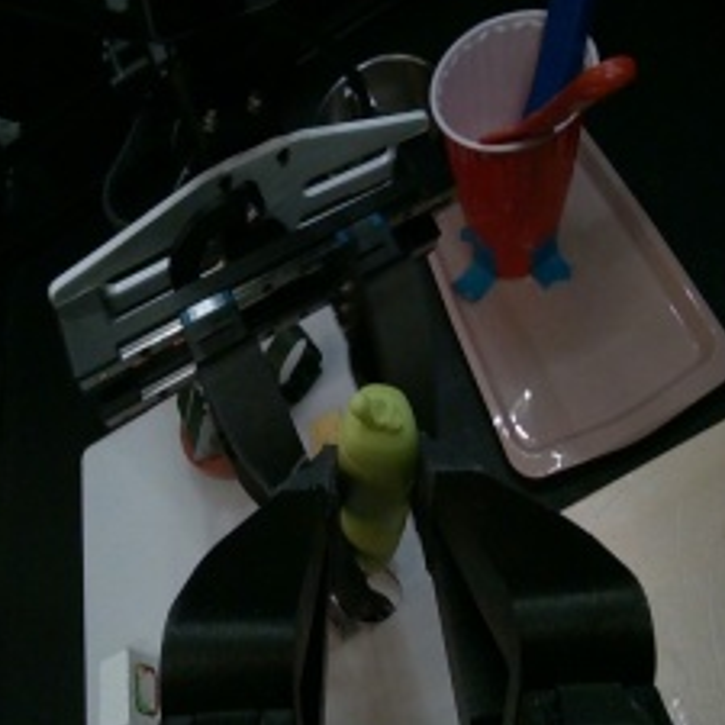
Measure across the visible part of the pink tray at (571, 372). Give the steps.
Real span: about 14.7 cm
Opposite edges: (469, 362), (672, 256)
Span in pixels = sqrt((672 - 469)^2 + (362 - 256)^2) = 229 px
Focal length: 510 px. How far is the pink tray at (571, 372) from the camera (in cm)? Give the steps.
Distance from the camera = focal length * real span / span in pixels = 510 * 14.7 / 229 = 32.7 cm
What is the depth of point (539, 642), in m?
0.07
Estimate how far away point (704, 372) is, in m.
0.31
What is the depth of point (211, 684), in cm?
7.0
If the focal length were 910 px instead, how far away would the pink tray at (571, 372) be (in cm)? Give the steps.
Distance from the camera = focal length * real span / span in pixels = 910 * 14.7 / 229 = 58.4 cm
